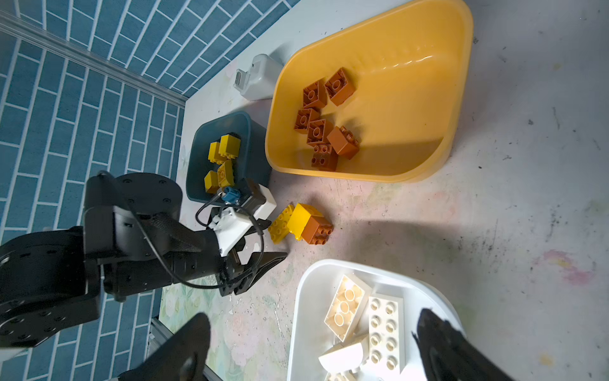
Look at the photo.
Which of these is nearer to the robot's fingertips: the shallow white plastic tub located at <314, 337> or the yellow tub located at <402, 54>? Answer: shallow white plastic tub
